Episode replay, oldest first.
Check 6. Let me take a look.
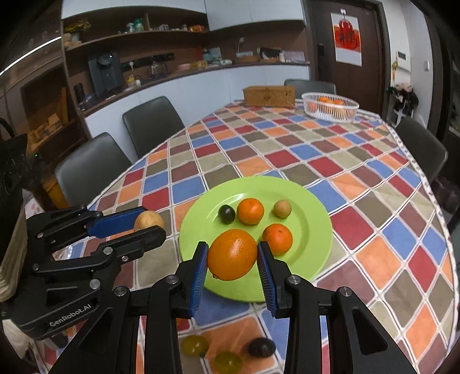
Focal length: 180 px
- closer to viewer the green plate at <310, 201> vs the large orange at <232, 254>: large orange
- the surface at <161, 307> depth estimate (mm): 58
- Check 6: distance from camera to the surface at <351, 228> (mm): 228
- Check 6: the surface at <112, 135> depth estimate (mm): 786
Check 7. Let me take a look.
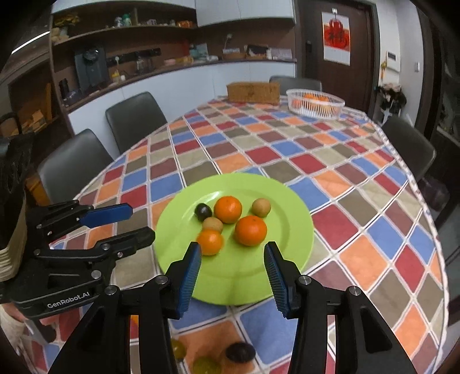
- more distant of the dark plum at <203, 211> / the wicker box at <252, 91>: wicker box
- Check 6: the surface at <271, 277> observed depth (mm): 83
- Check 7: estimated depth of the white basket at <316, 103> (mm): 560
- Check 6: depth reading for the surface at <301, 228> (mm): 242
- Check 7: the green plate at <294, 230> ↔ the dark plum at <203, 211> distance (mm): 129
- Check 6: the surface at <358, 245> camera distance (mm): 205
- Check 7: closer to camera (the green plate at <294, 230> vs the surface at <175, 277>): surface at <175, 277>
